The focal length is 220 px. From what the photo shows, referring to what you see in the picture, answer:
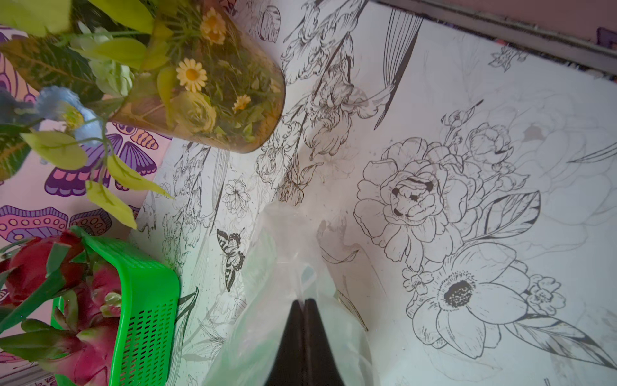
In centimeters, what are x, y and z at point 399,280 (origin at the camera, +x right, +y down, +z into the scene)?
(9.0, 7.9, 20.2)

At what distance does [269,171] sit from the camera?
0.31 m

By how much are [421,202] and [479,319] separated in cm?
9.3

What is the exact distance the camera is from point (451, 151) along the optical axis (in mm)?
190

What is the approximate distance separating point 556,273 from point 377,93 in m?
0.20

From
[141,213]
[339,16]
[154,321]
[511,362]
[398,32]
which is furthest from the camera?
[141,213]

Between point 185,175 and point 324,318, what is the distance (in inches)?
15.56

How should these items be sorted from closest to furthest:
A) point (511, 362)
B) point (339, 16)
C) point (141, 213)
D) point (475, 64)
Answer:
point (511, 362) → point (475, 64) → point (339, 16) → point (141, 213)

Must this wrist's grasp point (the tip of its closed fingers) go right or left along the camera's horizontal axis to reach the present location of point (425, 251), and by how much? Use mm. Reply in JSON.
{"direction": "right", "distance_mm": 109}

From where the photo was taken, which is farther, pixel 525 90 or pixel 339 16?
pixel 339 16

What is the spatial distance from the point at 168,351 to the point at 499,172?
0.52 m

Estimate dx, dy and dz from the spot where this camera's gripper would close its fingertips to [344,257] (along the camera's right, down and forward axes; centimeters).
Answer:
(4.5, 1.8, 13.8)

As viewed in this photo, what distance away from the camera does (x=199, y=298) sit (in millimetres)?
362

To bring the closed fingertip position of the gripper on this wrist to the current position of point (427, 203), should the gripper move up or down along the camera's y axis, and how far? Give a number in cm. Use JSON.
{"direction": "up", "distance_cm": 3.9}

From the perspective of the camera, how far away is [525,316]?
0.509ft

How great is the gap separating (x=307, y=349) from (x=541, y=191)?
19.9 cm

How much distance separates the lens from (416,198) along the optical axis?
7.92 inches

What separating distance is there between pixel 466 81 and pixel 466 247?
13.3 centimetres

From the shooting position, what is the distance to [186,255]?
1.297ft

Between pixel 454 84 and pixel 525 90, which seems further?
pixel 454 84

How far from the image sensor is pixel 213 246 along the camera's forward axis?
0.36 metres

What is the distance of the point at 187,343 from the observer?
368 millimetres

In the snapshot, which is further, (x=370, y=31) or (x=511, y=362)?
(x=370, y=31)

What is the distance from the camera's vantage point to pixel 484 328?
16.7cm

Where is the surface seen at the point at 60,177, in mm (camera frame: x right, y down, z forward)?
(-474, -23, 423)

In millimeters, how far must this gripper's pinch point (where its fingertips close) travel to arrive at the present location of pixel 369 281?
143

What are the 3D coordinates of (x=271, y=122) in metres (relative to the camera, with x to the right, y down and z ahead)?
(-0.043, -0.086, 0.297)
